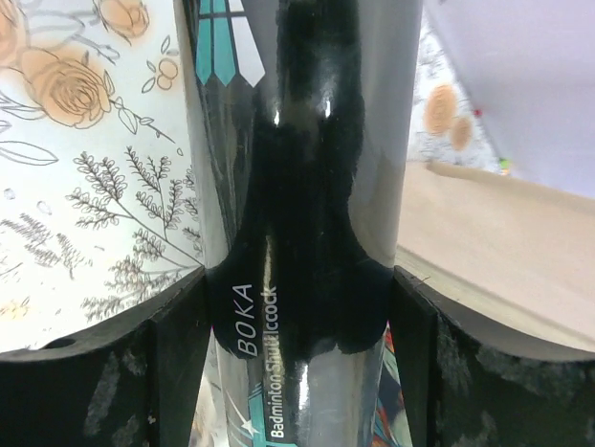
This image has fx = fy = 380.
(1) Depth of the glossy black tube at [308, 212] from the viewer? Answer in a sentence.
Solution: The camera is separated from the glossy black tube at [308, 212] by 0.095 m.
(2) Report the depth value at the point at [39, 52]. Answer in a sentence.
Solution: Along the camera's viewing axis, the point at [39, 52] is 0.145 m out.
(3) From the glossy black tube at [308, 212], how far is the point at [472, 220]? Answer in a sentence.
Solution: The glossy black tube at [308, 212] and the point at [472, 220] sit about 0.158 m from each other.
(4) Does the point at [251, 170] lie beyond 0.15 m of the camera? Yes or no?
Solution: No
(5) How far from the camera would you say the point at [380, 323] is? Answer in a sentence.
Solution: By my estimate, the point at [380, 323] is 0.123 m from the camera.
